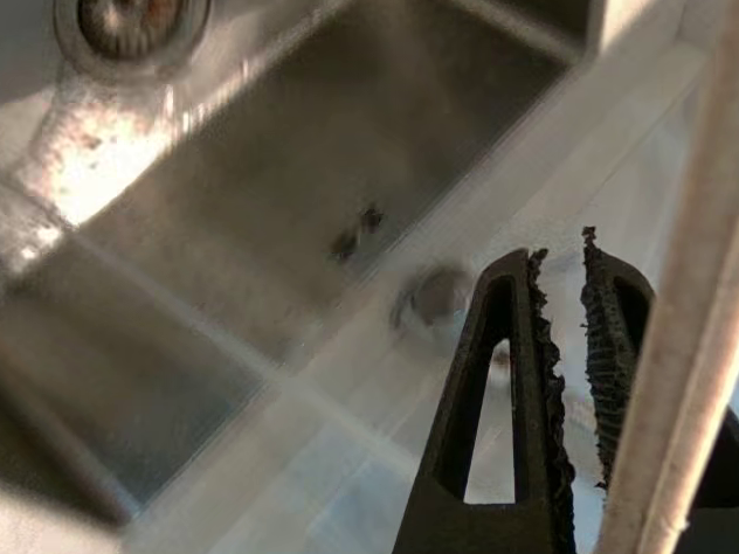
- Camera distance of pixel (253,407) in cm? Return JSON.
- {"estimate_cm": 51.8}
- depth check: pixel (21,525) beyond pixel (28,423)? Return JSON.
- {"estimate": false}
- Say the depth of pixel (26,78). Measure in cm. Return JSON.
- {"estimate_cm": 51.0}
- In the actual world, pixel (289,20) is how far from pixel (21,525) in cm? Return JSON.
- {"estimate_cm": 43.0}
- How far does the camera sit from pixel (332,59) in cm? Return JSON.
- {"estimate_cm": 64.7}
- If I'm looking through this camera, how far away is pixel (289,20) in cm? Return JSON.
- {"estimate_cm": 64.4}
